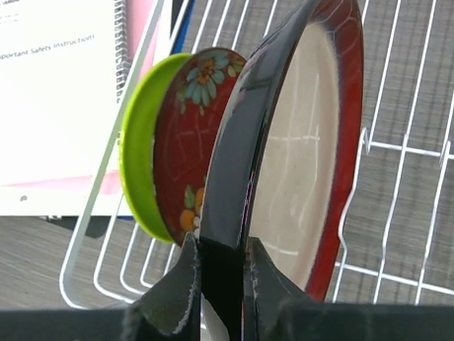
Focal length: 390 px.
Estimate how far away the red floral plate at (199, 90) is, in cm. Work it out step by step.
Physical size ≈ 12.9 cm
Edges: (164, 221), (213, 47)
Size in pixels = √((213 − 164)² + (221 − 47)²) = 181 px
Distance from the camera = focal length × physical size / size in pixels = 390 × 12.9 / 181 = 27.8 cm
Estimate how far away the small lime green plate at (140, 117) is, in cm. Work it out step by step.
Physical size ≈ 11.4 cm
Edges: (142, 227), (158, 63)
Size in pixels = √((158 − 142)² + (227 − 63)²) = 165 px
Distance from the camera = focal length × physical size / size in pixels = 390 × 11.4 / 165 = 26.9 cm
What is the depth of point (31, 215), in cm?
41.9
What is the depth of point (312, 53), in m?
0.194
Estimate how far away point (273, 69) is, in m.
0.123
